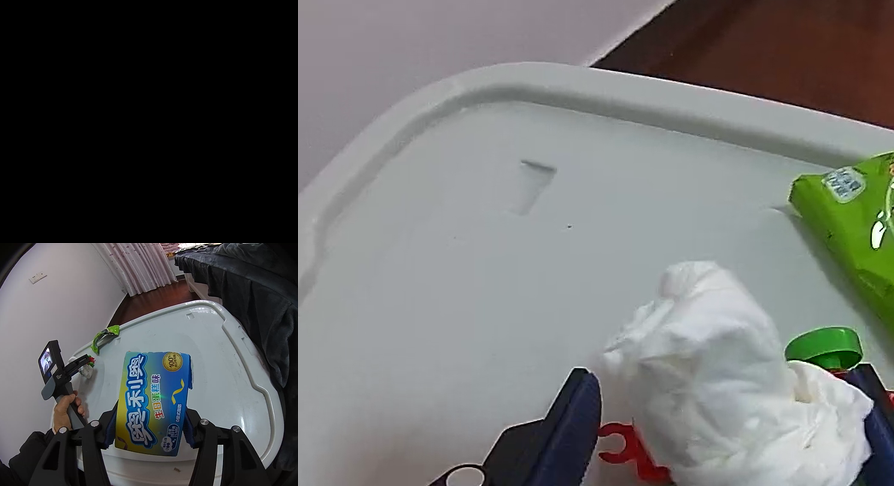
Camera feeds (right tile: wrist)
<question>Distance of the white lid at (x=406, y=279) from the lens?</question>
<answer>Roughly 0.187 metres.</answer>
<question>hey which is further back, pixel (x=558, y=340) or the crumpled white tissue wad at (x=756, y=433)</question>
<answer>Pixel (x=558, y=340) is more distant.</answer>
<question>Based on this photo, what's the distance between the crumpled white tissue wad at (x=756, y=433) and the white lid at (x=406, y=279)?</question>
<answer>Just about 0.145 metres.</answer>
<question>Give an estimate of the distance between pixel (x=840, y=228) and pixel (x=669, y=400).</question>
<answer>Looks like 0.097 metres.</answer>
